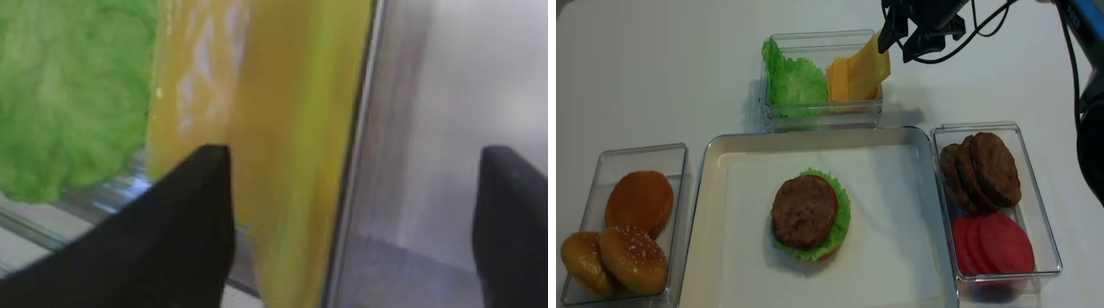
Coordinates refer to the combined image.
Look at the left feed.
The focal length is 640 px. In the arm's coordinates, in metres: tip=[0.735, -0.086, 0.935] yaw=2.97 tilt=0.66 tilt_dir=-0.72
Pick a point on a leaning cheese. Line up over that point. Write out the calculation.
Leaning cheese: at (269, 134)
Where the gripper would land: (514, 158)
Offset right in the image ≈ -0.044 m
Offset up in the image ≈ 0.012 m
Image right, in the arm's axes = (cos(yaw), sin(yaw)) = (cos(2.97), sin(2.97)) = (-0.985, 0.171)
Image up, in the arm's axes = (-sin(yaw), cos(yaw)) = (-0.171, -0.985)
Move = offset right · image right + offset up · image up = -0.044 · (-0.985, 0.171) + 0.012 · (-0.171, -0.985) = (0.041, -0.019) m
Goal = tip + move = (0.735, -0.086) + (0.041, -0.019) = (0.776, -0.105) m
Distance to move = √(0.041² + (-0.019)²) = 0.045 m
Lined up to begin with (within 0.02 m)? 0.045 ≥ 0.02, so no
